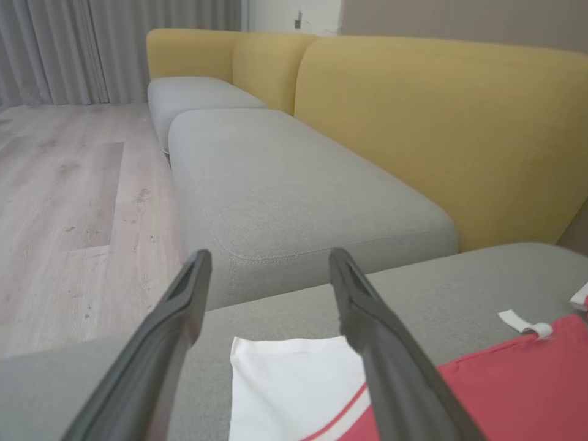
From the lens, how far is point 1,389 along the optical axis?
0.792 feet

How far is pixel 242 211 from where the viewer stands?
584 mm

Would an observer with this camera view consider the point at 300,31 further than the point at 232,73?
No

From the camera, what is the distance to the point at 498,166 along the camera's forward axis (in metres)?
0.654

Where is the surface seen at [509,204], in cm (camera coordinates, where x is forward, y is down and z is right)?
(66.0, -3.2, 45.2)

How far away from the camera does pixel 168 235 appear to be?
1067 millimetres

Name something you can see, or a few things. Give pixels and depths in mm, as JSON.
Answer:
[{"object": "white sleeve", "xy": [293, 380], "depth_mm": 272}, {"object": "yellow backrest", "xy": [458, 123], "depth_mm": 724}]

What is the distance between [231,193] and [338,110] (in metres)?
0.696

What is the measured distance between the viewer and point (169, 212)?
3.924 ft

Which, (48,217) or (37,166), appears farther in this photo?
(37,166)

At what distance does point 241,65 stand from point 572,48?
1860 mm

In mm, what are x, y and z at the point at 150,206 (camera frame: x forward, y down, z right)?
(1234, -63, -611)

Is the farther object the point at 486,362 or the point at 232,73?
the point at 232,73

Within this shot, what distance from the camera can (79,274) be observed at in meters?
0.845

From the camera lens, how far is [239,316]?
350 millimetres

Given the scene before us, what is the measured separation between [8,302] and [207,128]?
0.784 m

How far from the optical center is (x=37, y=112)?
2.395m

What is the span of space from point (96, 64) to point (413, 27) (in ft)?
9.267
